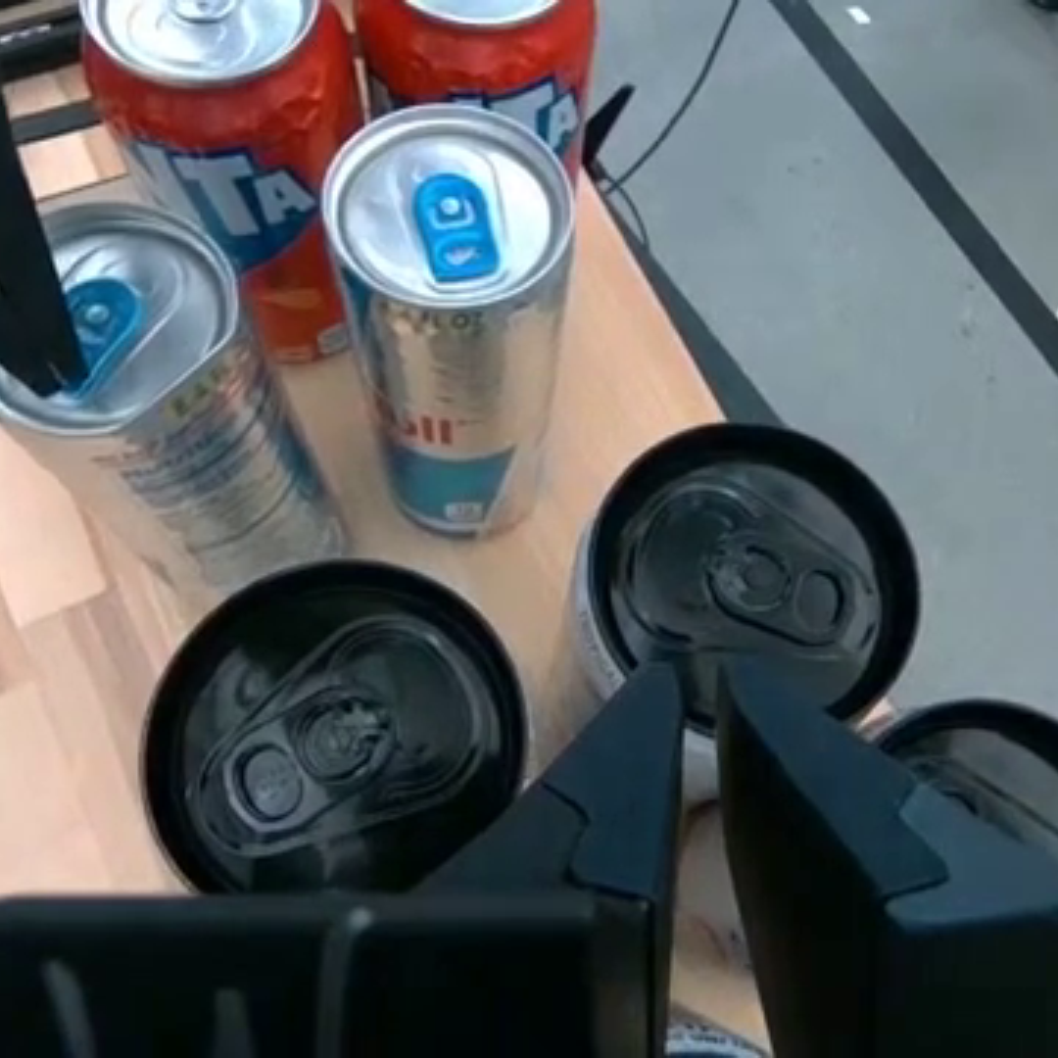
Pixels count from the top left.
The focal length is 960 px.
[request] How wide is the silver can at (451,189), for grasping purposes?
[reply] approx. 0.047 m
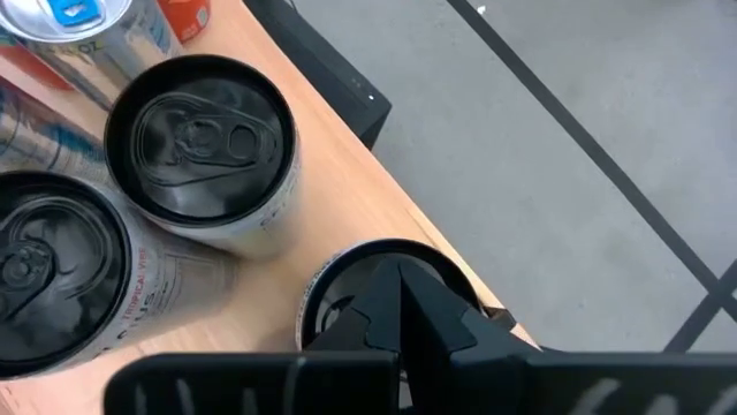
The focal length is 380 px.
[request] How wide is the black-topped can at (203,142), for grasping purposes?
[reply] approx. 0.057 m
